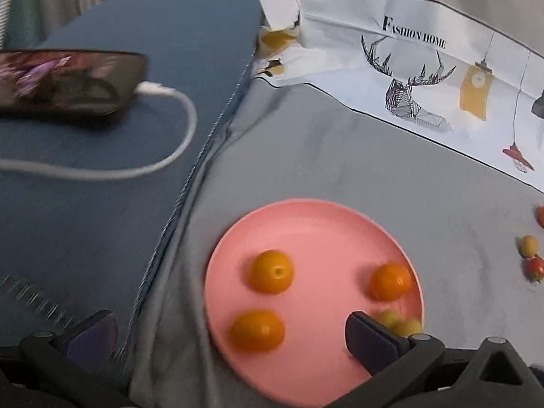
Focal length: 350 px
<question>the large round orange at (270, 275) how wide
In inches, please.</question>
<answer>around 1.5 in</answer>
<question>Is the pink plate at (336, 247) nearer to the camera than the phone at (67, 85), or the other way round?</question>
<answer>the phone</answer>
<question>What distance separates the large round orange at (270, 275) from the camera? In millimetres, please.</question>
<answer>around 289 mm</answer>
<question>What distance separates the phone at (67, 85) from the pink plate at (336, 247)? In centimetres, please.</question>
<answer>around 27.6 cm</answer>
